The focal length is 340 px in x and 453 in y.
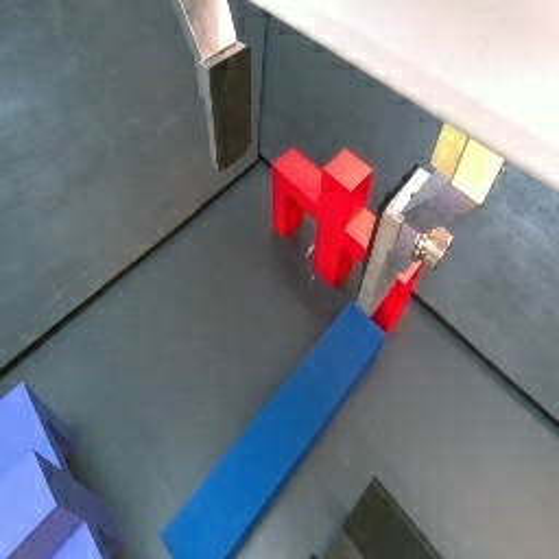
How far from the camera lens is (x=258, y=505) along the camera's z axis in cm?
22.7

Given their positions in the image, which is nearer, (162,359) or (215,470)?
(215,470)

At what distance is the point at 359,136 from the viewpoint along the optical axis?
371 millimetres

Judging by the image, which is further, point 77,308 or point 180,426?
point 77,308

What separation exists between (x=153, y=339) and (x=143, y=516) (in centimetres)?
11.6

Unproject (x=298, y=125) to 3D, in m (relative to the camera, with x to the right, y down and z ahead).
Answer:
(0.031, -0.143, 0.417)

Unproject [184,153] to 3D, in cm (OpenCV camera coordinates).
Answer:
(-9.9, -10.8, 38.3)

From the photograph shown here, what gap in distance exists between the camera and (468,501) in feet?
0.85

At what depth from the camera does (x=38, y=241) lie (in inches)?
12.37

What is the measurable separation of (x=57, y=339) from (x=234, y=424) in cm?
18.5

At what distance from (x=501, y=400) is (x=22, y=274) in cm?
43.6

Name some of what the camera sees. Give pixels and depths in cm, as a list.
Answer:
- red block (322, 201): 30.3 cm

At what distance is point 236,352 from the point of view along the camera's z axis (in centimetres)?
31.9

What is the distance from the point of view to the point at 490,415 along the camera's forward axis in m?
0.29

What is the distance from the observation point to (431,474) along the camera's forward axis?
26.9cm

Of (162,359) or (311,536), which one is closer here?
(311,536)

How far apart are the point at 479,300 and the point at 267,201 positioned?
9.25 inches

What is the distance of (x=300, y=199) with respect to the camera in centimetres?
32.7
